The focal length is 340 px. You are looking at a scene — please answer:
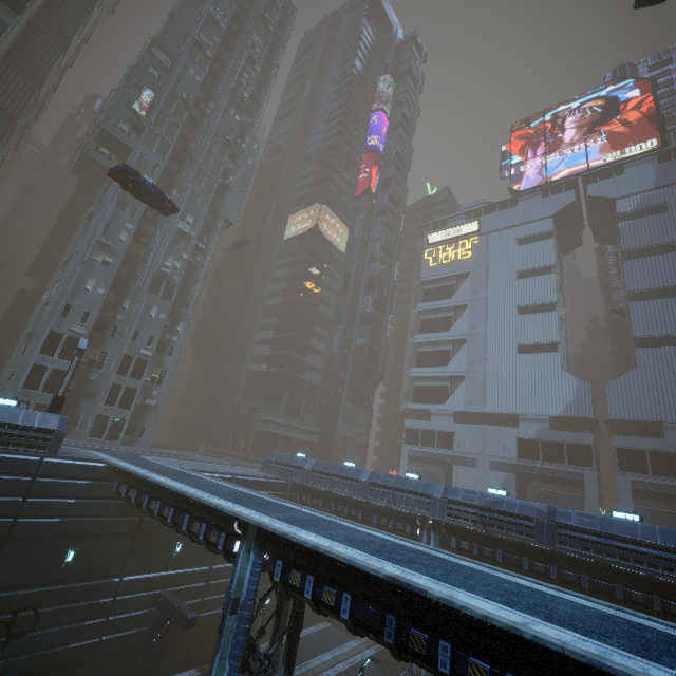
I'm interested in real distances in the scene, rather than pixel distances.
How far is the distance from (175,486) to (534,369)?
45.1 m

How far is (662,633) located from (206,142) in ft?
172

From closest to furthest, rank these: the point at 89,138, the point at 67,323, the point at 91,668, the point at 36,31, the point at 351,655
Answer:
the point at 91,668 < the point at 351,655 < the point at 67,323 < the point at 36,31 < the point at 89,138

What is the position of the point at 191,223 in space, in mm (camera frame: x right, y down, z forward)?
(-17340, -13584, 40062)

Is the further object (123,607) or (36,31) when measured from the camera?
(36,31)

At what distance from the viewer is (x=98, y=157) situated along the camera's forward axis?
39.6m

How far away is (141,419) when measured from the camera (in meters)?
35.4

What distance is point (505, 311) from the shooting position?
5047 centimetres

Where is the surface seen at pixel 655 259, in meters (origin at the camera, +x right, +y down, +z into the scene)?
(38.85, -9.63, 41.38)

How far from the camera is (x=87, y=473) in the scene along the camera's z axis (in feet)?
61.6

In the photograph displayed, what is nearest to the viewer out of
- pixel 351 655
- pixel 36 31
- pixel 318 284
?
pixel 351 655

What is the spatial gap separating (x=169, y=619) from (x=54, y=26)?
55.6 metres

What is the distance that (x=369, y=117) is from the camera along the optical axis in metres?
74.9

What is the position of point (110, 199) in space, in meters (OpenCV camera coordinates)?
(-22.58, -13.78, 33.53)

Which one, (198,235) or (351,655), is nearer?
(351,655)

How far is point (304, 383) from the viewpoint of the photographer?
5369 cm

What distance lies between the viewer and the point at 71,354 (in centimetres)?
3016

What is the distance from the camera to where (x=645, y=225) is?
4334 cm

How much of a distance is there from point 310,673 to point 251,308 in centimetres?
4658

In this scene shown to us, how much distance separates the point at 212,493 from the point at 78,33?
177 feet

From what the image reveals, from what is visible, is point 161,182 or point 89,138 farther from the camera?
point 89,138

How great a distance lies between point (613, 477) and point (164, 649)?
8645 centimetres

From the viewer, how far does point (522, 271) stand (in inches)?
2024
